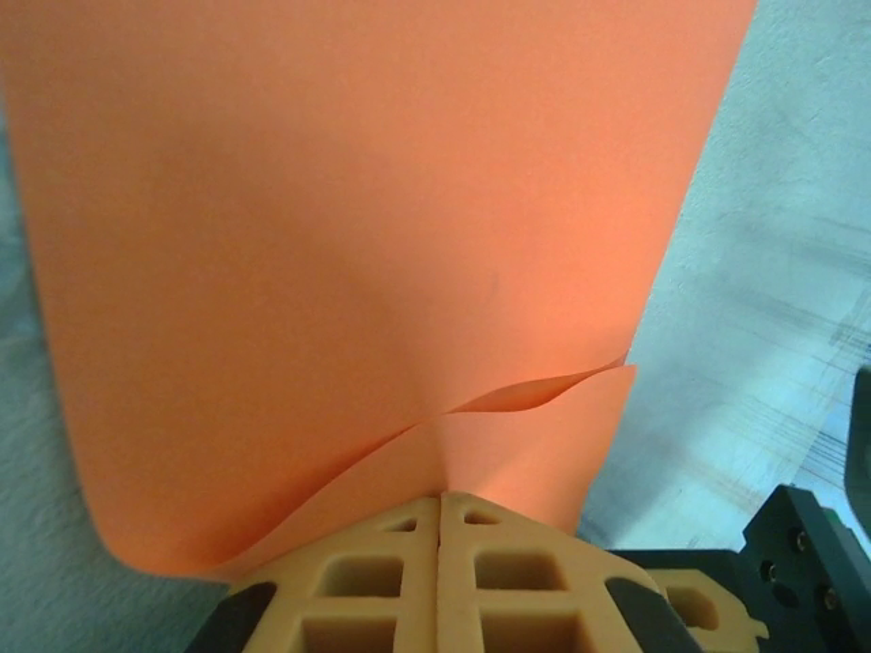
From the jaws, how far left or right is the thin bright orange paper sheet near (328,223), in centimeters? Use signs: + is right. -1.2
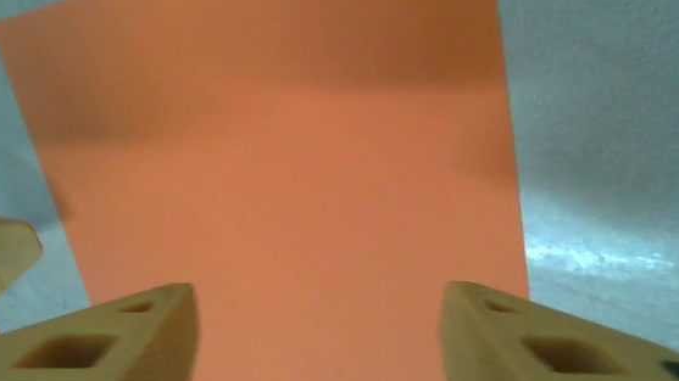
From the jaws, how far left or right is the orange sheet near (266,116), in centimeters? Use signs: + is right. -1.6
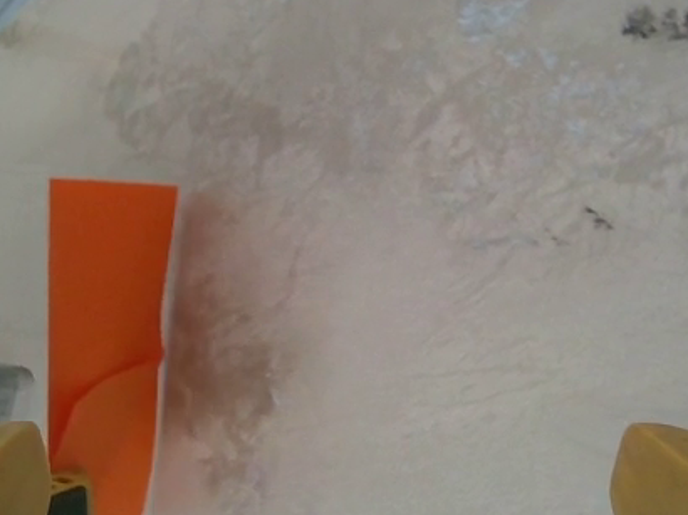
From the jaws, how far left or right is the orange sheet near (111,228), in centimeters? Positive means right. -11.2
